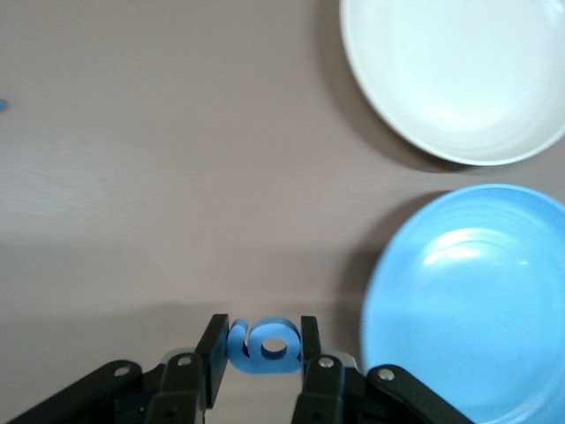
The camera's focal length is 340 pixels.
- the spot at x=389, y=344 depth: 23.6 cm
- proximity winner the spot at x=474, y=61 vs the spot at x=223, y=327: the spot at x=223, y=327
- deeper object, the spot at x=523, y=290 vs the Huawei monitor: Huawei monitor not found
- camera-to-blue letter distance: 15.5 cm
